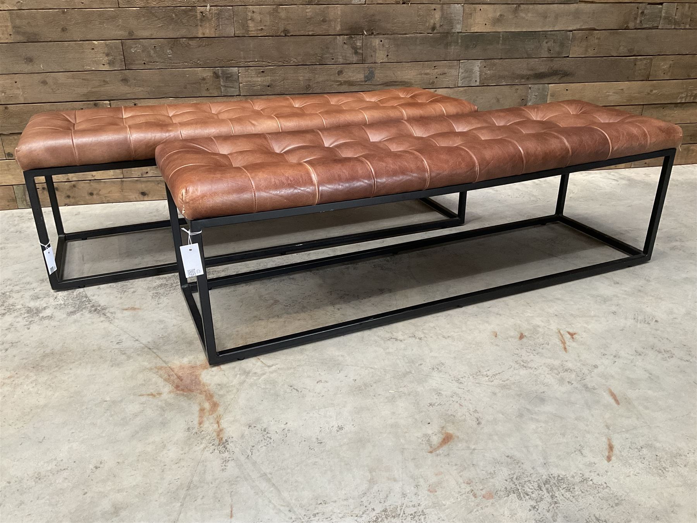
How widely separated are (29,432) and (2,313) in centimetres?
69

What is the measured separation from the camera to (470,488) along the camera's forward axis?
1.21m

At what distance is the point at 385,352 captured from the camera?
1662 mm

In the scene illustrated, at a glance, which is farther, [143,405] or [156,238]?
[156,238]

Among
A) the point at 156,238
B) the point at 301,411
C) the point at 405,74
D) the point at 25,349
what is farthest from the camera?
the point at 405,74

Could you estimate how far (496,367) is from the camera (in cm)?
160

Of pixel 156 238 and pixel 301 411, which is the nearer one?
pixel 301 411

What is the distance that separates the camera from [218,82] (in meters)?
2.81

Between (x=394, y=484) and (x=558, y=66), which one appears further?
(x=558, y=66)

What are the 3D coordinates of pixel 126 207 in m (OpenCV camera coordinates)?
(-1.13, -0.27, 2.89)

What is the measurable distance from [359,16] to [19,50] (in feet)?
5.21

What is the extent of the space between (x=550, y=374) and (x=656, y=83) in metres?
2.60

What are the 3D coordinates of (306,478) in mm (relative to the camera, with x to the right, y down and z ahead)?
(-91, 471, 1239)

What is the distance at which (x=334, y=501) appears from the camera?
118 centimetres

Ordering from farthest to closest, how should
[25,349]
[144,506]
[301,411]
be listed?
[25,349], [301,411], [144,506]

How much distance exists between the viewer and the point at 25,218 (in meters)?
2.76

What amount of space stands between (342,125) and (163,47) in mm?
1035

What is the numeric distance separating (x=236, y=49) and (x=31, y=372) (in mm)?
1811

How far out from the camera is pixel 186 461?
1284 mm

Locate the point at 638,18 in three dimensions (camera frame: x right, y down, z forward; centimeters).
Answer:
(163, -137, 320)

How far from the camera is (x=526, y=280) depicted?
2.07 meters

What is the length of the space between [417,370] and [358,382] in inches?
6.8

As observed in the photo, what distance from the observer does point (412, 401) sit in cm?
147
